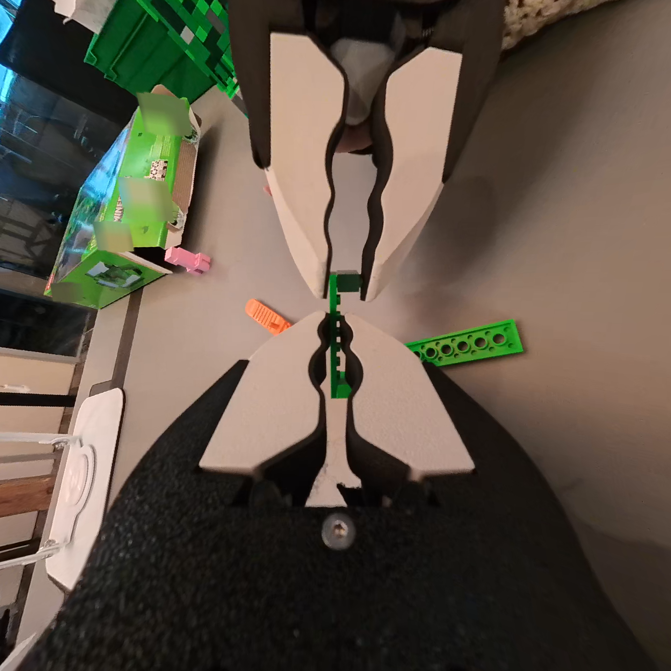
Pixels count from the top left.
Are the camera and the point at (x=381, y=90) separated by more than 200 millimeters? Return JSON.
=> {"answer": false}
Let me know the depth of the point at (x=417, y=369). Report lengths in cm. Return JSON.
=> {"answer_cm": 9.2}
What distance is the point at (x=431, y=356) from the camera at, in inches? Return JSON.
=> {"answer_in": 6.0}
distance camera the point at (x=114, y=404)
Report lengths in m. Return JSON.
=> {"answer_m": 0.378}
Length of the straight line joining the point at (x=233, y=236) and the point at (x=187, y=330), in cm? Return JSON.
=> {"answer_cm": 11.8}
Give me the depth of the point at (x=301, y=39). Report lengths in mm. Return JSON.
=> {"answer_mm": 96}
